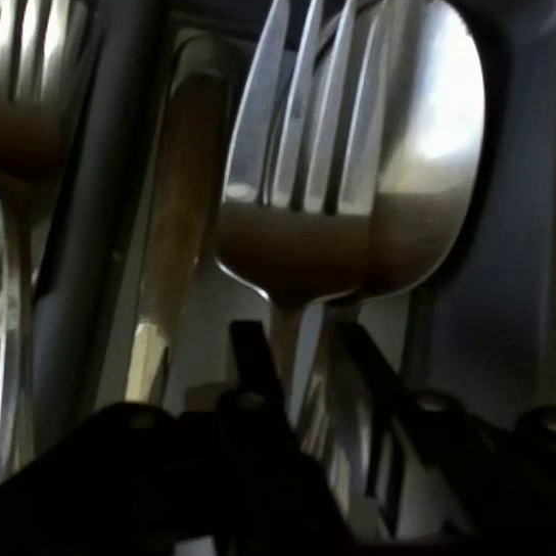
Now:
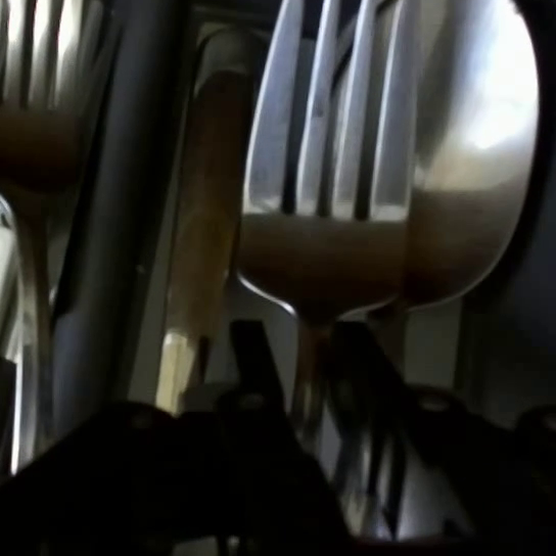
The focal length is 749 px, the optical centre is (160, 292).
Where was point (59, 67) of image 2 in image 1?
[46, 65]
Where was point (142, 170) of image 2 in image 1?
[120, 164]
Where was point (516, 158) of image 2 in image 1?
[463, 166]
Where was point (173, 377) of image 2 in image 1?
[144, 358]
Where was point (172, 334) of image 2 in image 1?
[144, 319]
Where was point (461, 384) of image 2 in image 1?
[406, 370]
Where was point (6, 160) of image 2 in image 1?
out of view
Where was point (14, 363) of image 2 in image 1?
out of view
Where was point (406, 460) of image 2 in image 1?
on the gripper
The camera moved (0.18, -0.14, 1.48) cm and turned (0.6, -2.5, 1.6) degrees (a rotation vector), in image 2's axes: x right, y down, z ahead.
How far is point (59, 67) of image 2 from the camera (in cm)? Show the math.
In image 1: (46, 65)
Lens distortion: small
Corrected for the turn = (46, 65) rotated by (-0.6, 2.5, -1.6) degrees = (73, 78)
Parallax in x = 73 − 59 = 14 px
Pixels from centre = 73 − 160 = -87 px
Depth = (focal length × move right − pixels from centre × move ahead) / parallax = (749 × 0.18 − (-87) × 1.48) / 14 = (134.82 − (-128.76)) / 14 = 263.58 / 14 = 18.8 cm
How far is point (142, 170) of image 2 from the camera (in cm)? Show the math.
In image 1: (120, 164)
Lens distortion: small
Corrected for the turn = (120, 164) rotated by (-0.6, 2.5, -1.6) degrees = (149, 173)
Parallax in x = 149 − 142 = 7 px, too small to triangulate
Estimated depth ≈ 19.1 cm
